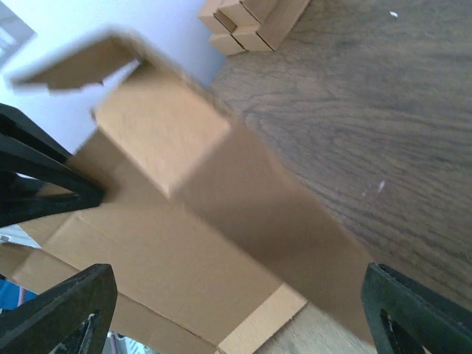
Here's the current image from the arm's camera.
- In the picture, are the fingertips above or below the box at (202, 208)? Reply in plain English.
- In the picture, the fingertips are below the box at (202, 208).
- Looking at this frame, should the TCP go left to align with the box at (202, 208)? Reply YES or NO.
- YES
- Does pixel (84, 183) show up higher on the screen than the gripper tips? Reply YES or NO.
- YES.
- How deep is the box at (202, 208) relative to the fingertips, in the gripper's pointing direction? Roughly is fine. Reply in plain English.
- The fingertips would come level with the box at (202, 208) after a forward move of 3 cm.
